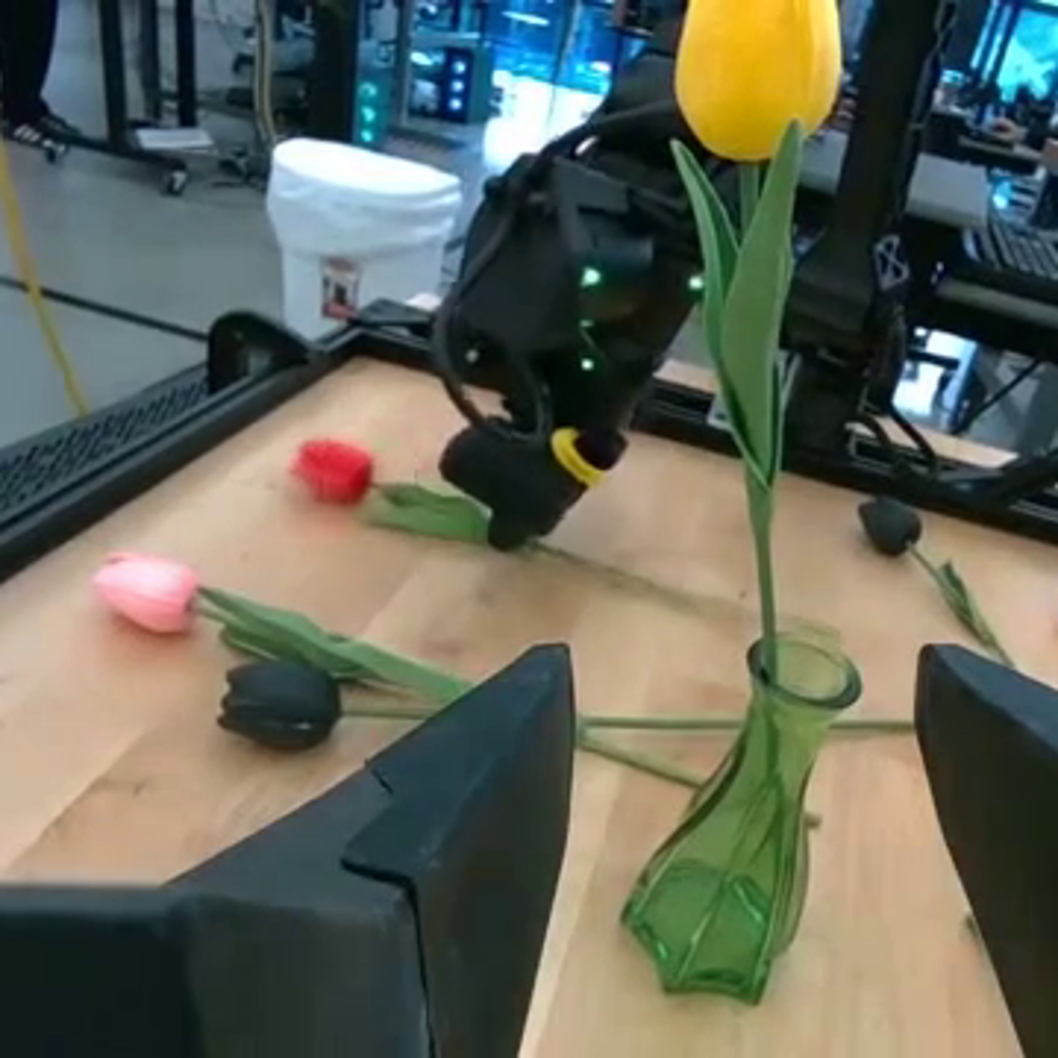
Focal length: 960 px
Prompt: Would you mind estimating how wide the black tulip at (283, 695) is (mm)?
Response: Approximately 44 mm

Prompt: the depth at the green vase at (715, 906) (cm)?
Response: Approximately 33 cm

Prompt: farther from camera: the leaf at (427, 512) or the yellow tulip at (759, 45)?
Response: The leaf

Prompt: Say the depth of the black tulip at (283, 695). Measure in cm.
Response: Approximately 38 cm

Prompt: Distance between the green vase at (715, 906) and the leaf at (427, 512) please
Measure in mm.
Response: Approximately 321 mm

